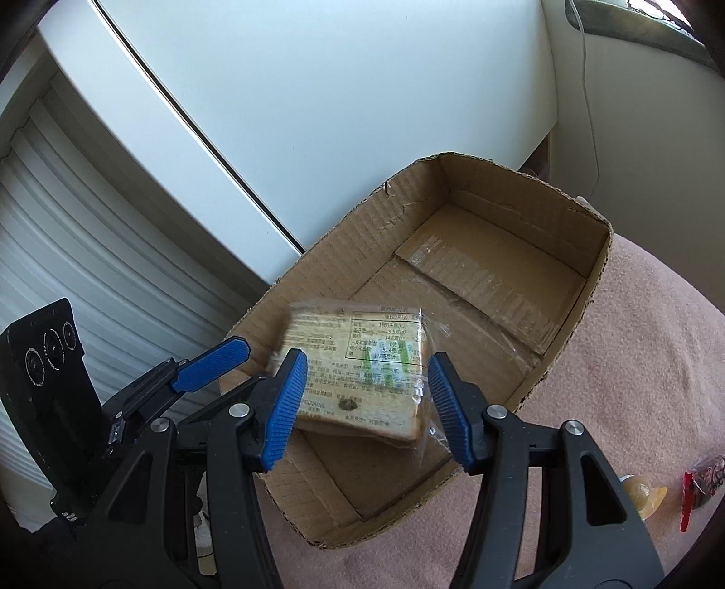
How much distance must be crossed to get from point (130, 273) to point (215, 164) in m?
0.22

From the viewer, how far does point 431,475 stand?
0.471 feet

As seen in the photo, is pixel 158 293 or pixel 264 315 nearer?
pixel 264 315

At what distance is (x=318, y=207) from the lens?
0.749 feet

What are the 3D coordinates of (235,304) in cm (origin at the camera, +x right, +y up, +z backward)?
(-18.3, -2.4, -36.9)

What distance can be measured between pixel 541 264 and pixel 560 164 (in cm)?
54.8

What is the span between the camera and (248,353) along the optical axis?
0.546 ft

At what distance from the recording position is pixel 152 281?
27.4cm

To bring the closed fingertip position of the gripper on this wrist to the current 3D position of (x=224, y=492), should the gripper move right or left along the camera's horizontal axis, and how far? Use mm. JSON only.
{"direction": "left", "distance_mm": 33}

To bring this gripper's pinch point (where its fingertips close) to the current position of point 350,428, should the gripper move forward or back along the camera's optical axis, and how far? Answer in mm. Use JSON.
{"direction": "forward", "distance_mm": 19}

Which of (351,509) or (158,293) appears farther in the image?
(158,293)

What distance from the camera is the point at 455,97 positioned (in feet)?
0.82

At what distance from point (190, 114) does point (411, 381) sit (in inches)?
8.43

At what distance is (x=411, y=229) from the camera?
24.9 centimetres

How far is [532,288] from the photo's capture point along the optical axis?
181mm

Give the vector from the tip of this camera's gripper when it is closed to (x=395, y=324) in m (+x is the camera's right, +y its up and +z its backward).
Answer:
(0.018, 0.014, -0.042)

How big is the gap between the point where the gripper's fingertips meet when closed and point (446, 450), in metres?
0.09

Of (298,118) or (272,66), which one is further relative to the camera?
(298,118)

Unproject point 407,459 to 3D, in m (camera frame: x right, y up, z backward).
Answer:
(0.028, -0.111, -0.155)

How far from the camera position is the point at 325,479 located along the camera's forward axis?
0.16m

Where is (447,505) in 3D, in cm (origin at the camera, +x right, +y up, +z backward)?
(5.2, -13.7, -13.1)

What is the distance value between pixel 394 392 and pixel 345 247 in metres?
0.12

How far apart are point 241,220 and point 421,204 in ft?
0.51

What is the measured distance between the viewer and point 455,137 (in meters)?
0.28

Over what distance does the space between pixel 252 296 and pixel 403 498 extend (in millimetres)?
328

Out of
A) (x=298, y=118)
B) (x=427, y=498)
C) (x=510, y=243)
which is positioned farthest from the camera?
(x=510, y=243)

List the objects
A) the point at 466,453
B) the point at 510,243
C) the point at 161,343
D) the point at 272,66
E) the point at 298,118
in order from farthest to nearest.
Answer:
the point at 161,343 > the point at 510,243 > the point at 298,118 > the point at 272,66 > the point at 466,453
